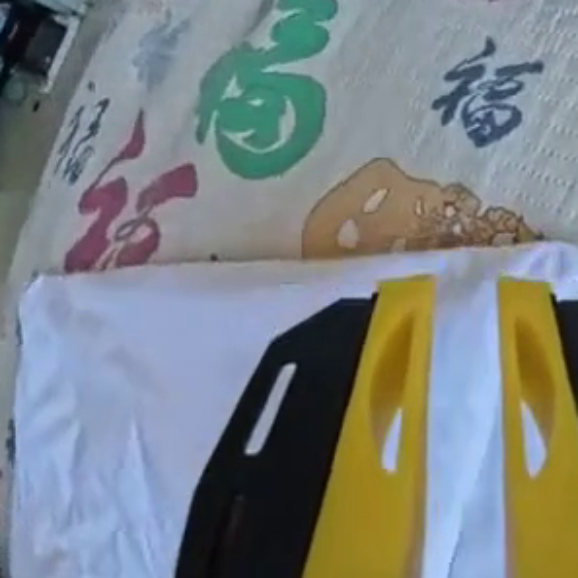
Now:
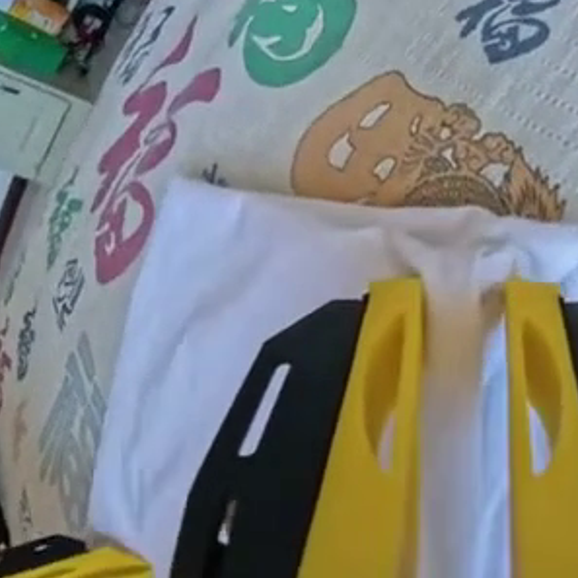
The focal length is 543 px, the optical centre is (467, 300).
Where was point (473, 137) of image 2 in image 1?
[477, 212]
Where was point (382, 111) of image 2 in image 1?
[381, 196]
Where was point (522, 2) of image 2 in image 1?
[490, 89]
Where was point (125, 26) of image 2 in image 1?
[19, 107]
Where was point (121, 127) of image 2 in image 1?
[81, 225]
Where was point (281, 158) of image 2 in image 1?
[286, 247]
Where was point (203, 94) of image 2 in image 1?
[181, 190]
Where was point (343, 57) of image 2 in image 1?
[325, 146]
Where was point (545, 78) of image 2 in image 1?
[528, 156]
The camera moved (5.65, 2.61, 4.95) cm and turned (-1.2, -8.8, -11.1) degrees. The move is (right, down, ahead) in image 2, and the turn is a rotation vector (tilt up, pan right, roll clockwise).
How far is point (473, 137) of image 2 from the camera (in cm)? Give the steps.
Match in image 1: (477, 212)
Lens distortion: small
Without the rotation = (477, 212) rotated by (1.2, 8.8, 11.1) degrees = (579, 211)
Parallax in x = 579 - 473 = 106 px
Pixels from centre = 579 - 467 = 112 px
Depth = (focal length * move right - pixels from centre * move ahead) / parallax = (543 * 5.65 - 112 * 4.95) / 106 = (3067.95 - 554.4) / 106 = 2513.55 / 106 = 23.7 cm
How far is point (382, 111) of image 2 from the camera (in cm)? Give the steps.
Match in image 1: (381, 196)
Lens distortion: too large to triangulate
Estimated depth: about 27.5 cm
